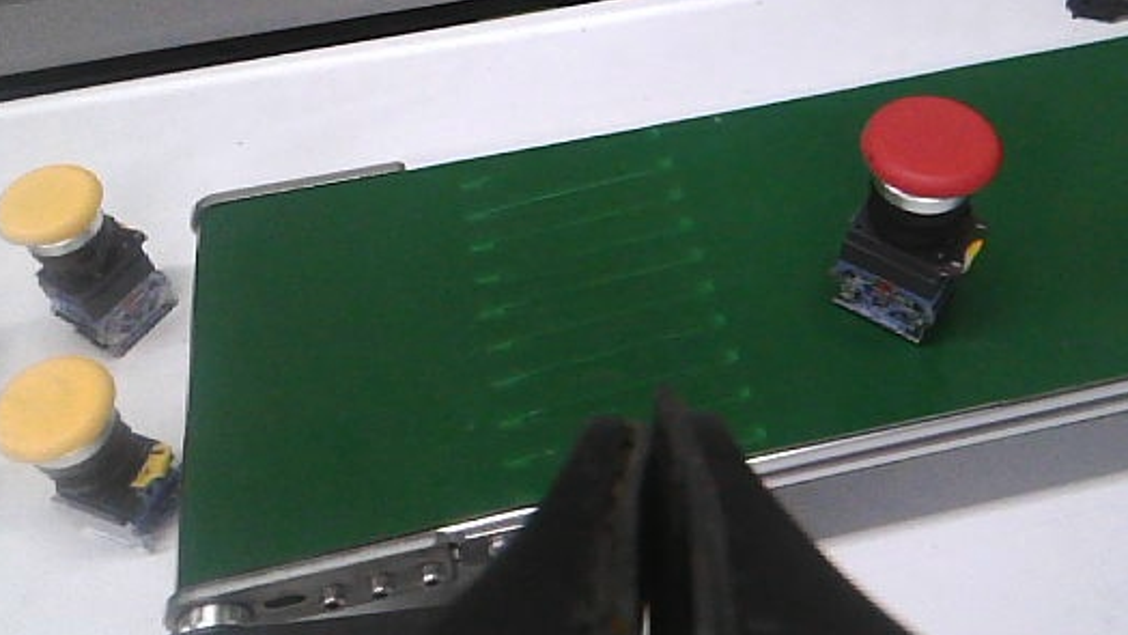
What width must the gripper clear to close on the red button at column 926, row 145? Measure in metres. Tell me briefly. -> The red button at column 926, row 145 measures 0.037 metres across.
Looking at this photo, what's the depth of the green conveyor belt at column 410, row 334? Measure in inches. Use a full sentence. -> Relative to the camera, the green conveyor belt at column 410, row 334 sits at a depth of 14.0 inches.
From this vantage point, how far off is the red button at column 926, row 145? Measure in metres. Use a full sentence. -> Along the camera's viewing axis, the red button at column 926, row 145 is 0.292 metres out.
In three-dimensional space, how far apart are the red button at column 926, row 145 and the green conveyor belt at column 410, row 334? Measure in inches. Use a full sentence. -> Measured point to point, the red button at column 926, row 145 and the green conveyor belt at column 410, row 334 are 7.0 inches apart.
